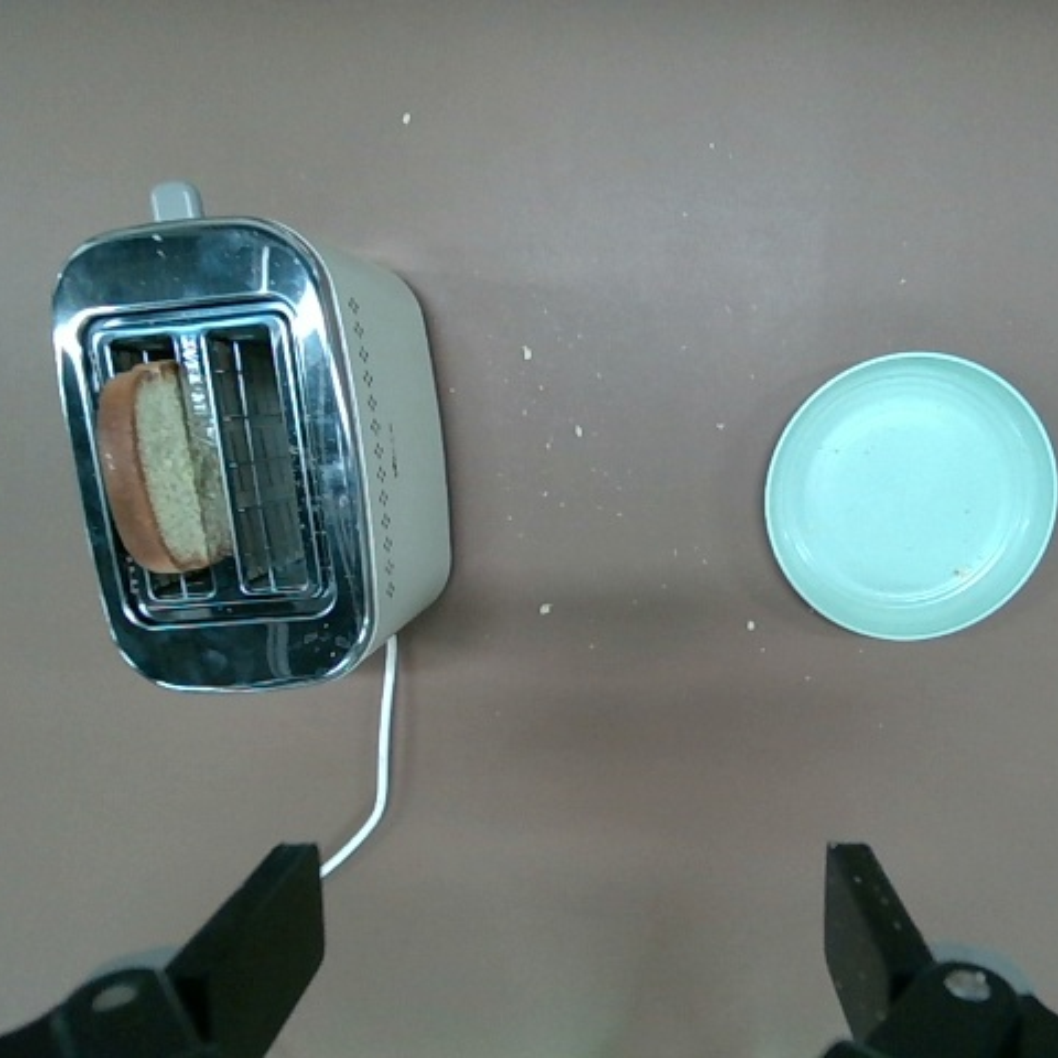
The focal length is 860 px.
The blue plate at (915, 479) sits 60 cm from the camera.
The blue plate at (915, 479) and the toaster at (298, 342) are 41 cm apart.
The toaster appears at a camera distance of 43 cm.
Based on the photo, the length of the bread is estimated at 10 cm.
The blue plate at (915, 479) is roughly 20 cm across.
